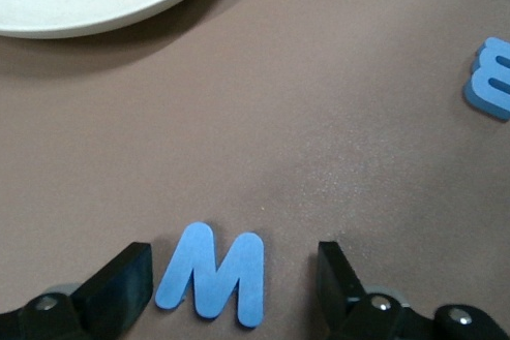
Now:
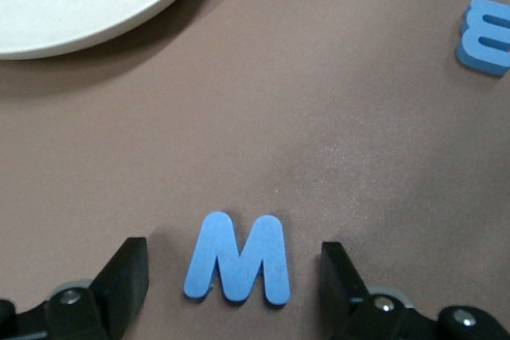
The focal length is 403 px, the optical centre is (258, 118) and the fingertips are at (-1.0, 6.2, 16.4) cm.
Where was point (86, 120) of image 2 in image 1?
[79, 109]
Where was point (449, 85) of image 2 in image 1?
[452, 122]
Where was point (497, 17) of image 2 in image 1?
out of view
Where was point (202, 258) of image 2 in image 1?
[178, 269]
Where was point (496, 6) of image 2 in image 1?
out of view
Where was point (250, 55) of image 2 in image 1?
[256, 64]
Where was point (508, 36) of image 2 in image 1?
out of view
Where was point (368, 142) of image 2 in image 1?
[363, 170]
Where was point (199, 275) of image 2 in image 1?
[172, 286]
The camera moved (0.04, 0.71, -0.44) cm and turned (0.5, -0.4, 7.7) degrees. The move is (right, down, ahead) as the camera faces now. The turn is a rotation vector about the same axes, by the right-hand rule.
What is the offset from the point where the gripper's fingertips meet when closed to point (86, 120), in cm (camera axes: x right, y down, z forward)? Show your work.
In image 1: (79, 109)
Lens distortion: small
Without the rotation = (79, 109) rotated by (-0.5, 0.4, -7.7) degrees = (83, 136)
Parallax in y = 136 − 120 = 16 px
Pixels from centre = 136 − 118 = 18 px
Depth = (focal length × move down − pixels from centre × move ahead) / parallax = (403 × 0.71 − 18 × (-0.44)) / 16 = (286.13 − (-7.92)) / 16 = 294.05 / 16 = 18.4 cm
Right of the camera = (x − centre x) × depth / focal length = (86 − 258) × 18.4 / 403 = -7.9 cm
Down from the camera = (y − centre y) × depth / focal length = (120 − 118) × 18.4 / 403 = 0.1 cm
Offset = (right, down, depth) − fingertips = (-7.9, 0.1, 18.4) − (-1.0, 6.2, 16.4) = (-6.9, -6.1, 2.0) cm
Is that point where the fingertips would close? no
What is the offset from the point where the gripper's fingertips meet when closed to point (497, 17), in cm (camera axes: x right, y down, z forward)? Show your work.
In image 1: out of view, so can't triangulate
Depth ≈ 19.1 cm
Right of the camera = (x − centre x) × depth / focal length = (497 − 258) × 19.1 / 403 = 11.3 cm
Down from the camera = (y − centre y) × depth / focal length = (17 − 118) × 19.1 / 403 = -4.8 cm
Offset = (right, down, depth) − fingertips = (11.3, -4.8, 19.1) − (-1.0, 6.2, 16.4) = (12.3, -11.0, 2.7) cm
Is that point where the fingertips would close? no
